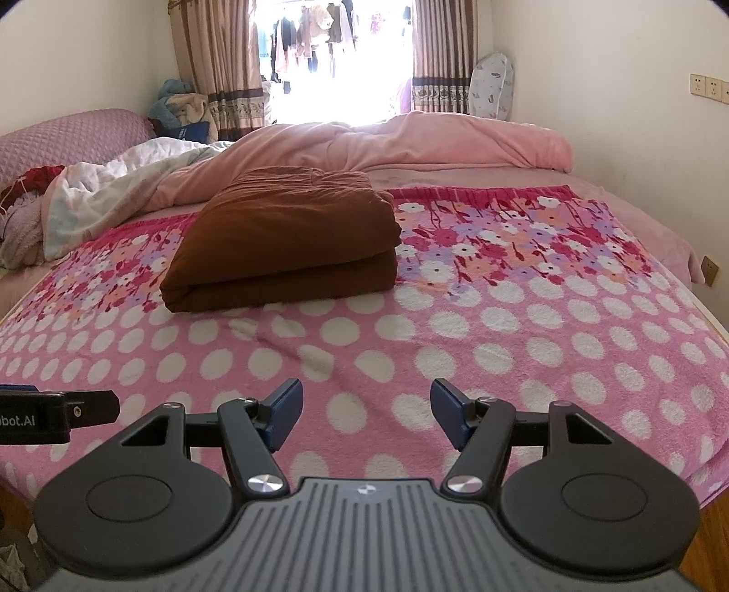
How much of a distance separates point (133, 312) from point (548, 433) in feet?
1.607

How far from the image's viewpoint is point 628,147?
1.067 meters

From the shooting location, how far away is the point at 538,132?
2.892ft

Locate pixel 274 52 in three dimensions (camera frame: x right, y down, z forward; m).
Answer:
(-0.861, -2.358, 2.459)

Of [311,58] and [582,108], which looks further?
[311,58]

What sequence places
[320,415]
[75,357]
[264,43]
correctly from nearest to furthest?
[320,415]
[75,357]
[264,43]

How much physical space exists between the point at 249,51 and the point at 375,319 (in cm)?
255.7

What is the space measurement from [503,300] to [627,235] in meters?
0.375

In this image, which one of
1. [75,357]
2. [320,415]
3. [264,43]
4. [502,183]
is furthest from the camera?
[264,43]

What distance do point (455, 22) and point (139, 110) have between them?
2.505 m

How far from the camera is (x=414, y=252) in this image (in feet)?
1.548

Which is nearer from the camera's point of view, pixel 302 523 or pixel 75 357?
pixel 302 523

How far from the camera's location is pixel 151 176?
835mm

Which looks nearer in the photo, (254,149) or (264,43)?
(254,149)

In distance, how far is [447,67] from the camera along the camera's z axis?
6.917 ft

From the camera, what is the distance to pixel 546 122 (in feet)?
5.585

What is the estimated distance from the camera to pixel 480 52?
2.075 meters

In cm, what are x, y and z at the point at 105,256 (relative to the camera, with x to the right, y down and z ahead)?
(-55.8, -10.2, 56.5)

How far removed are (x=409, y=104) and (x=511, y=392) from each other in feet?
8.878

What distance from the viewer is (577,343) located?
0.299 metres

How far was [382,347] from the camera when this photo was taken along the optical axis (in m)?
0.321

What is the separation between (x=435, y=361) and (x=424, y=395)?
0.140ft

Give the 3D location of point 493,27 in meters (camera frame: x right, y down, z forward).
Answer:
(1.046, -2.284, 1.952)
